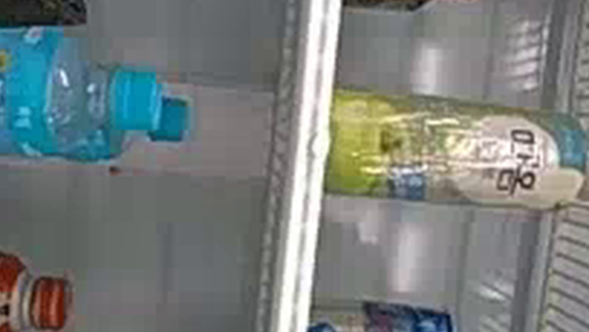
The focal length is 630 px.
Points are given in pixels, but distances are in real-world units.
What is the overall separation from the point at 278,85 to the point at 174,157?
0.389 feet

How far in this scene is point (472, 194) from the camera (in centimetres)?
32.3

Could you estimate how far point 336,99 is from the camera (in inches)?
12.53

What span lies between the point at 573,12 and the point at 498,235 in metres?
0.23

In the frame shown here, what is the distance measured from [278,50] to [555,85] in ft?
0.91

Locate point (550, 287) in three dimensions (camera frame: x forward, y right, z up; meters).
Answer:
(0.600, 0.250, -0.119)

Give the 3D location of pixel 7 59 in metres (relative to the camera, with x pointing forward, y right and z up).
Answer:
(0.286, -0.128, 0.047)

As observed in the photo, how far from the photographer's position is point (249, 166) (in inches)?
23.53

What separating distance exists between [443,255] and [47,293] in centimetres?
37.2

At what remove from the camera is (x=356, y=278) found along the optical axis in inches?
24.47

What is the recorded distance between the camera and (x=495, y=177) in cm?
31.7

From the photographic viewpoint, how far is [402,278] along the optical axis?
62.5 cm

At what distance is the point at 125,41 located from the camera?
0.59 m

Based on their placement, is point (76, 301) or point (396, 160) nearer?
point (396, 160)

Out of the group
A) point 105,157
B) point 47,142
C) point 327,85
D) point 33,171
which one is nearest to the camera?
point 327,85

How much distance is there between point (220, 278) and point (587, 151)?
15.07 inches

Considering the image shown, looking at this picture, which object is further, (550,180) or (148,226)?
(148,226)

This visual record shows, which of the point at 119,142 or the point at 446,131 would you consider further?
the point at 119,142

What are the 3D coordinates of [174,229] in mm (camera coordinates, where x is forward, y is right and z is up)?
(603, -114, -62)

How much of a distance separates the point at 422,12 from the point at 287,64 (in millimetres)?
146

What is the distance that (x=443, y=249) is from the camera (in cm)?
62.4

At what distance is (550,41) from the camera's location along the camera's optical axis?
2.038ft

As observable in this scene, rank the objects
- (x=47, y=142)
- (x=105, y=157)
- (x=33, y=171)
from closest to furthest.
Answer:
(x=47, y=142) → (x=105, y=157) → (x=33, y=171)
